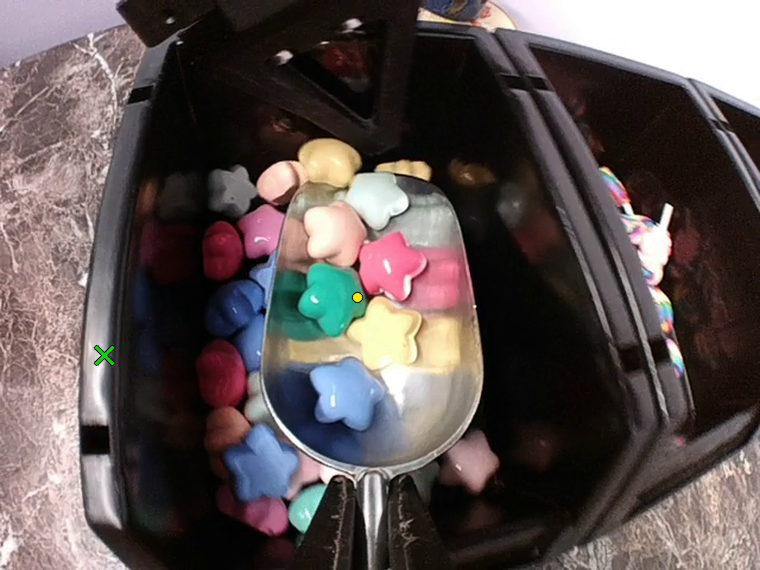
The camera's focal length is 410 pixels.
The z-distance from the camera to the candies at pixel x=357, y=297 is 13.0 centimetres.
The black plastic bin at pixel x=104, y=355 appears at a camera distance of 6.5 centimetres.
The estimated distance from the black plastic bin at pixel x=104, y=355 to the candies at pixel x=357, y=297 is 8.0 centimetres.
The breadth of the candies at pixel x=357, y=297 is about 2.0 centimetres.
